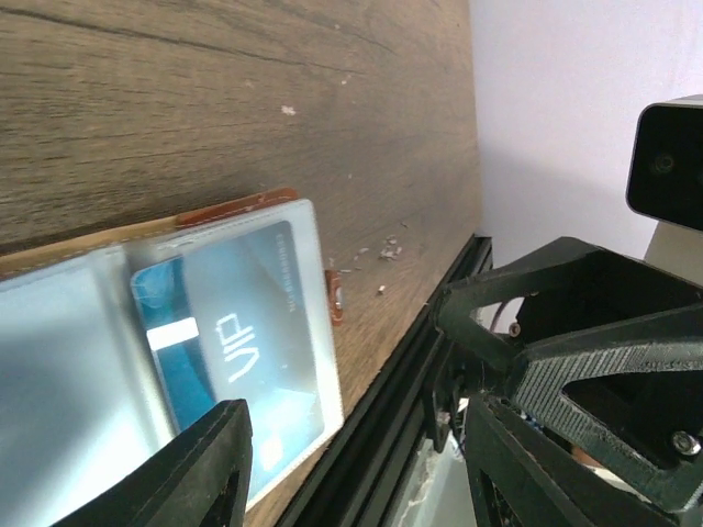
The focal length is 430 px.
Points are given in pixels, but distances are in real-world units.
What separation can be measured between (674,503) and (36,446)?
0.172 m

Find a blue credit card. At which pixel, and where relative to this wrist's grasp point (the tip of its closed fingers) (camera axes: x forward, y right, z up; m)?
[236, 351], offset (0.036, -0.037, 0.009)

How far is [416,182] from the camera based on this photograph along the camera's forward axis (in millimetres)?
345

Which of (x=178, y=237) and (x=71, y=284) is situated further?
(x=178, y=237)

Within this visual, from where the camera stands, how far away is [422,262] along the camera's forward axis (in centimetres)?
35.8

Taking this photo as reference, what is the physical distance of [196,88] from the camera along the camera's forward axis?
0.444 ft

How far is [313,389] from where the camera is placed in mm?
160

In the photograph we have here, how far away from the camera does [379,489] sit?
10.38 inches

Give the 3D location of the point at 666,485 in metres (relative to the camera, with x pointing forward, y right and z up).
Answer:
(0.130, 0.095, -0.067)

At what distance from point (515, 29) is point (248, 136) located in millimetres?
568

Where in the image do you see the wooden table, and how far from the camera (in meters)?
(220, 99), 0.145 meters

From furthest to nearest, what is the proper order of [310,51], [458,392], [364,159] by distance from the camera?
[458,392], [364,159], [310,51]

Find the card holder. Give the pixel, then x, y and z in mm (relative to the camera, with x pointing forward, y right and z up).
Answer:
(66, 329), at (89, -60, -13)

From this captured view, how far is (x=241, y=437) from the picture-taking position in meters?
0.088

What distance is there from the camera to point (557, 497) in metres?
0.054

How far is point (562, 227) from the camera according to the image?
25.27 inches

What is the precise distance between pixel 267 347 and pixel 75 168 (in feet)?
0.244

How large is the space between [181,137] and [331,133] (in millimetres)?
99

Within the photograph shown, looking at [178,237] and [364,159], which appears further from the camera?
[364,159]

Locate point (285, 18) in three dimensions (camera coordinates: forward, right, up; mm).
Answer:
(180, -30, 105)
